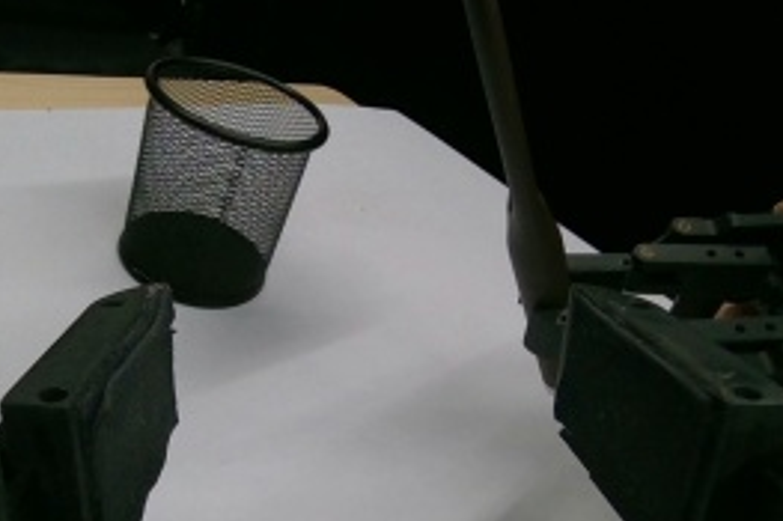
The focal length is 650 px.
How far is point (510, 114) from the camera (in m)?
0.180
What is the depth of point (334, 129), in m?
0.605
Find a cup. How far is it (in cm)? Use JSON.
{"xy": [215, 177], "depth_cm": 29.2}
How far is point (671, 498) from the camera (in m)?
0.077
